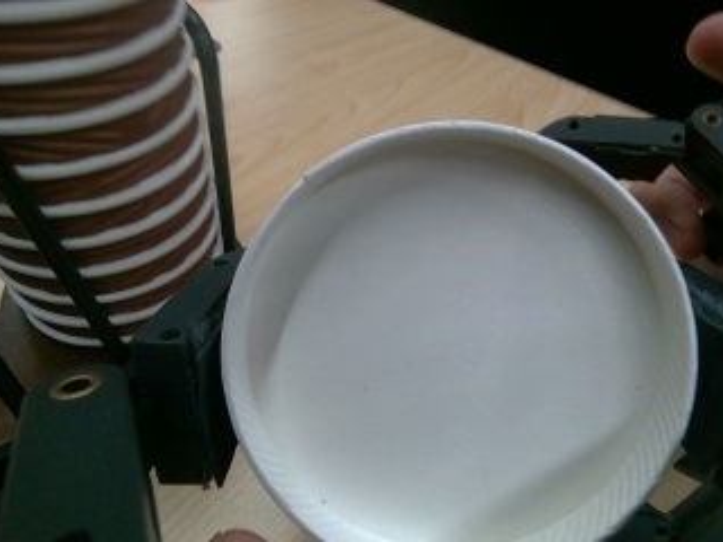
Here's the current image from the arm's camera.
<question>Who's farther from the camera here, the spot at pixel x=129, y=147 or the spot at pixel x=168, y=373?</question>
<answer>The spot at pixel x=129, y=147 is further.</answer>
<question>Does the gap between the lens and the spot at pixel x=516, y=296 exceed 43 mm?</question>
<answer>yes</answer>
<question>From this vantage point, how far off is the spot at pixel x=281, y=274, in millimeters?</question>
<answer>85 mm from the camera.</answer>
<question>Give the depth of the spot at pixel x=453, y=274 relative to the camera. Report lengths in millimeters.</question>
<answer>The depth is 84 mm.</answer>
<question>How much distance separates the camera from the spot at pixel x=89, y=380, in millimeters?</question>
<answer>Approximately 73 mm.</answer>
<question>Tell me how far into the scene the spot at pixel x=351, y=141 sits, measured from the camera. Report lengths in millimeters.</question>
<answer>The depth is 366 mm.</answer>
